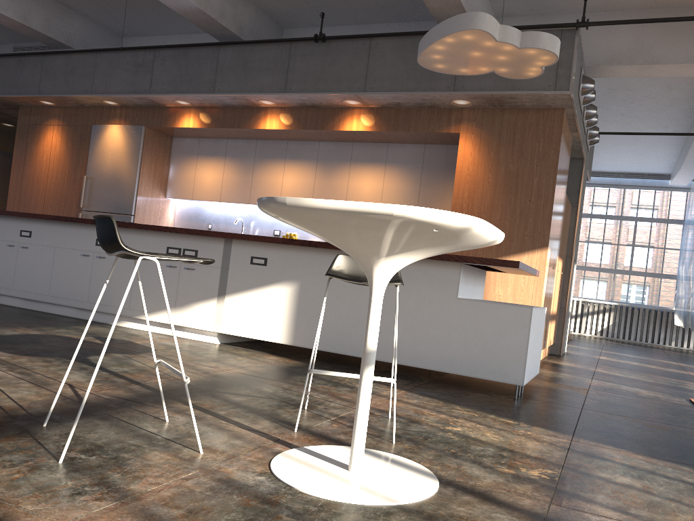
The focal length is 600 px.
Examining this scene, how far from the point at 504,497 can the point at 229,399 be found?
159 cm

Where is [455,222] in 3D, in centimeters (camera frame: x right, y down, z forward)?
(25, -16, 181)

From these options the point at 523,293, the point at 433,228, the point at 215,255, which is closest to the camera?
the point at 433,228

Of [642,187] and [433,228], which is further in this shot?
[642,187]

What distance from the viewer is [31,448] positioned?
2.06 meters

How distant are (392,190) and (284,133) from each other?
5.22ft

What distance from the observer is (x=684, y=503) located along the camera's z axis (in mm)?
2331

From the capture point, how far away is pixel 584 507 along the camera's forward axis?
2.14 m

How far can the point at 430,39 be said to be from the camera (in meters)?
4.85

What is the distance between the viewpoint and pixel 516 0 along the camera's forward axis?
6.63 m

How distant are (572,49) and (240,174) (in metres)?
4.62

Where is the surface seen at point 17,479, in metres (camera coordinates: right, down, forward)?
(-1.05, 0.61, 1.78)

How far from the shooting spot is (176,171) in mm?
8745

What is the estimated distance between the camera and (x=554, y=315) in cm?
767

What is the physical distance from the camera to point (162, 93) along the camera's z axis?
760 centimetres

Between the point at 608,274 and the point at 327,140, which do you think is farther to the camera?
the point at 608,274

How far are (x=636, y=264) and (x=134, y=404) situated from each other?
45.2 ft

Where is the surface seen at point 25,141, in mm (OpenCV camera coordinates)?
(-5312, -2020, 9180)

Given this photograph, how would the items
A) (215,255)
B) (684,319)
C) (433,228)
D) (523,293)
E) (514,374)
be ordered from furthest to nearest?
(684,319) > (523,293) > (215,255) > (514,374) > (433,228)

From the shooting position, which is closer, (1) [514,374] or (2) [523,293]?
(1) [514,374]

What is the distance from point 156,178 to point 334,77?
11.1ft

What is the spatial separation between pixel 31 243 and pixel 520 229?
4996 millimetres

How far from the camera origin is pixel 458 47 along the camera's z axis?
4829 millimetres
